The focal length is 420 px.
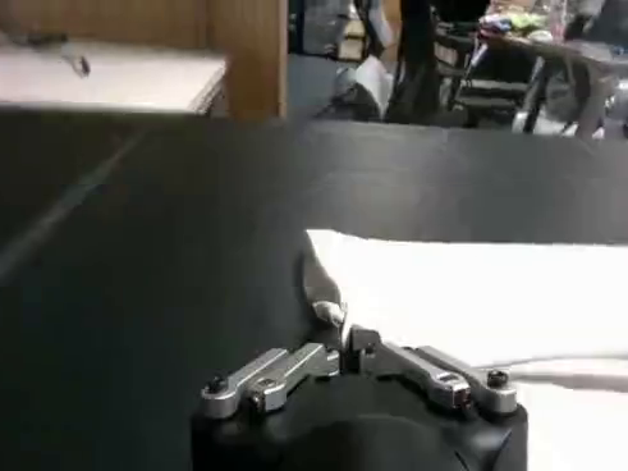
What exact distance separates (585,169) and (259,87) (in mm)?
820

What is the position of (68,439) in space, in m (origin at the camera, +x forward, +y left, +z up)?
(0.179, 0.103, -0.086)

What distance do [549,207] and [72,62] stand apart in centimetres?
87.9

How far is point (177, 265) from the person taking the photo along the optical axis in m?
0.283

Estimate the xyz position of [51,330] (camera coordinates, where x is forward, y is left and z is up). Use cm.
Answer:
(23.1, 14.2, -5.2)

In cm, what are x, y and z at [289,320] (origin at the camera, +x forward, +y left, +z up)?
(24.3, 1.4, -4.9)

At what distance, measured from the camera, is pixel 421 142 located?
0.493 meters

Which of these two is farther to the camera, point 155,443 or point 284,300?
point 284,300

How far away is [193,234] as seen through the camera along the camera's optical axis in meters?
0.316

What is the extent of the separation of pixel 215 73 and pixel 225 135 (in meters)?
0.393

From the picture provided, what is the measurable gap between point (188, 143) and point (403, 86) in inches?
56.86

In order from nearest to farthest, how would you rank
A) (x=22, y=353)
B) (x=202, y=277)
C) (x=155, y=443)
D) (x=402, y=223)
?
(x=155, y=443), (x=22, y=353), (x=202, y=277), (x=402, y=223)

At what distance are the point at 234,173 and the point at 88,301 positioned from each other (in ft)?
0.639

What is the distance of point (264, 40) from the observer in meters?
0.999

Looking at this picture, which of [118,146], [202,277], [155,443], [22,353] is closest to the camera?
[155,443]

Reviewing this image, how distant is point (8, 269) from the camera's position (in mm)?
274

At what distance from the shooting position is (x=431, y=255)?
30.2 centimetres

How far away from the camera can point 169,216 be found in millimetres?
336

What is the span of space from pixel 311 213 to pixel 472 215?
0.441 ft

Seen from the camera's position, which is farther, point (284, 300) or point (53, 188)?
point (53, 188)

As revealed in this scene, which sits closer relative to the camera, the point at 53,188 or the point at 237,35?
the point at 53,188

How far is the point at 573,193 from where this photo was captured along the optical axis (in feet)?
1.273

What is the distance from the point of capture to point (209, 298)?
0.844 ft
